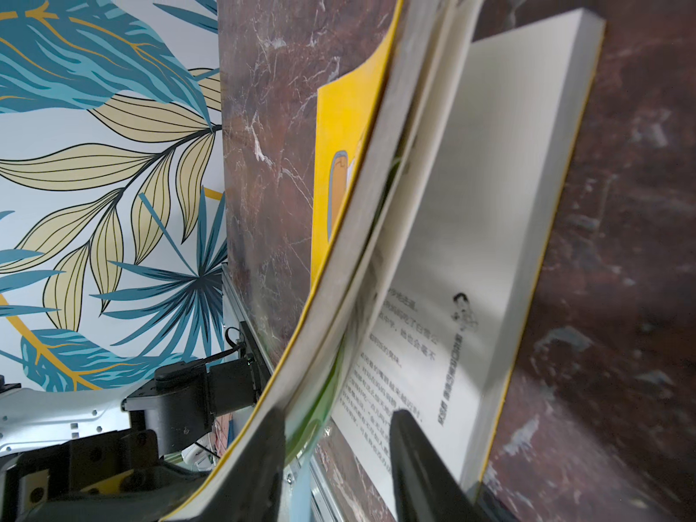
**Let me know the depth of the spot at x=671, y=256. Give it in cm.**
7.4

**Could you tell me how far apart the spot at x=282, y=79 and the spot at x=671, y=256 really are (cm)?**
27.8

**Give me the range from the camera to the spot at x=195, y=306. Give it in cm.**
66.0

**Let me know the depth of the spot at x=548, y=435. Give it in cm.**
10.3

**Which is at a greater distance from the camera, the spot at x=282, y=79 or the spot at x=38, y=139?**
spot at x=38, y=139

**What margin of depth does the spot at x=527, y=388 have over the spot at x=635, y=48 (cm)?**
3.2

